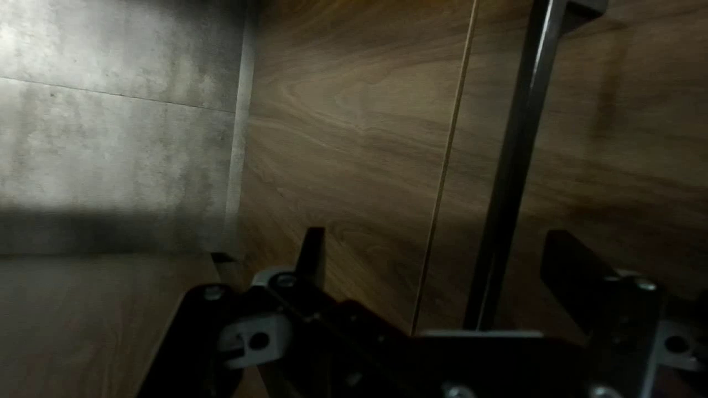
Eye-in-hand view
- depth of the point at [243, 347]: 11.3 cm
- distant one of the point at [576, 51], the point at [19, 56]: the point at [19, 56]
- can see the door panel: yes
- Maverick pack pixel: not found
